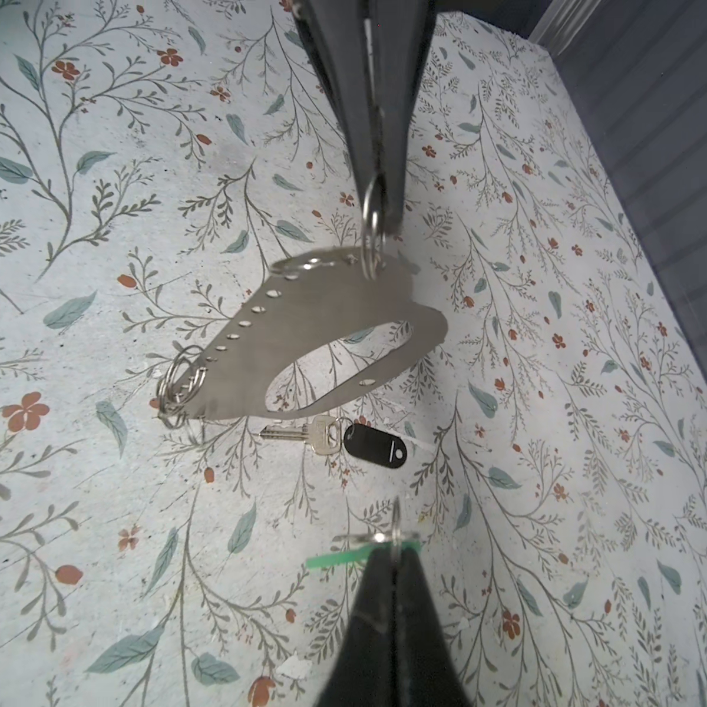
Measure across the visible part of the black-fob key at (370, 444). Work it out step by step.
True size ≈ 4.8 cm
Edges: (343, 435), (406, 456)
Apparent size = √((406 − 343)² + (456 − 435)²) = 66 px
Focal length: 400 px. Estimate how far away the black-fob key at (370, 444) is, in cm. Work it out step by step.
Distance = focal length × true size ÷ apparent size = 400 × 4.8 ÷ 66 = 29.1 cm
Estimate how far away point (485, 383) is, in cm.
34.5
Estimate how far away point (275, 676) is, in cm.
20.8
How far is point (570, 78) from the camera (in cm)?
70.1
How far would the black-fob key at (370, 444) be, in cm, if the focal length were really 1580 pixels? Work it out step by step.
Distance = focal length × true size ÷ apparent size = 1580 × 4.8 ÷ 66 = 114.9 cm
